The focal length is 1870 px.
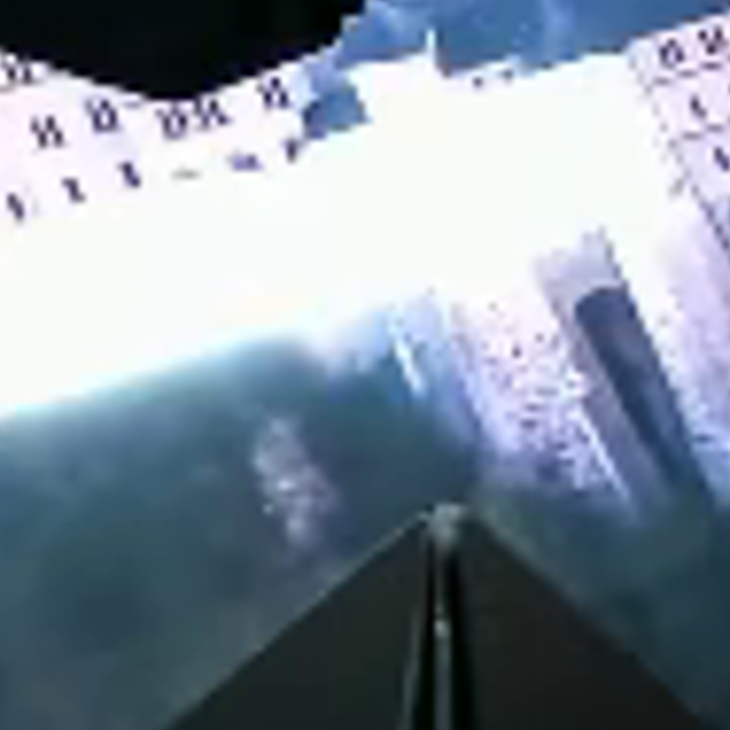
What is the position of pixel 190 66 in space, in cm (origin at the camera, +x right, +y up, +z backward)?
(-5.3, 9.1, -56.6)

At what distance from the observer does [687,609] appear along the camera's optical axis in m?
0.553

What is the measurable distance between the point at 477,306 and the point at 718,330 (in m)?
0.077

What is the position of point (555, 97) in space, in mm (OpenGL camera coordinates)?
(61, 86, -595)

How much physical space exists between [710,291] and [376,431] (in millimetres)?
118

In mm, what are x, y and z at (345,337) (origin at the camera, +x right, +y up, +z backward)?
(-6, 8, -557)

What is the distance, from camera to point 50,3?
0.528 metres

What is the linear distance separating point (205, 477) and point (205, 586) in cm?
3.1

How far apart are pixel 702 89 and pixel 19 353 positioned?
0.236 meters

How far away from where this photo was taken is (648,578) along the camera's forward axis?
0.554 metres

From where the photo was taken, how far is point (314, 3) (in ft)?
1.870

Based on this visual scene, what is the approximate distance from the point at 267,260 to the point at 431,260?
0.164 feet

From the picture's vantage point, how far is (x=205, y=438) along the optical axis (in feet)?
1.773

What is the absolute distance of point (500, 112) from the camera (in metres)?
0.590

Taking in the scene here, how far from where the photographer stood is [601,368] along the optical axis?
0.571m

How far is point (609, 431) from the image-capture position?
1.855 ft

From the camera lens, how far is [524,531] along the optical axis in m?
0.550

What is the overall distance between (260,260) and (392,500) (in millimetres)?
83
